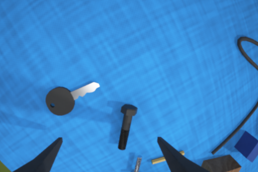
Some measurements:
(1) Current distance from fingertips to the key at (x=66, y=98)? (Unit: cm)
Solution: Approx. 5.0 centimeters.
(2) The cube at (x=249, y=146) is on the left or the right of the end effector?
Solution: Right.
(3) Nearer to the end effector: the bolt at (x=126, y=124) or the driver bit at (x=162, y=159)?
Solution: The bolt.
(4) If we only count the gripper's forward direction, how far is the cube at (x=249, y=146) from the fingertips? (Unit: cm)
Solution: Approx. 1.7 centimeters.
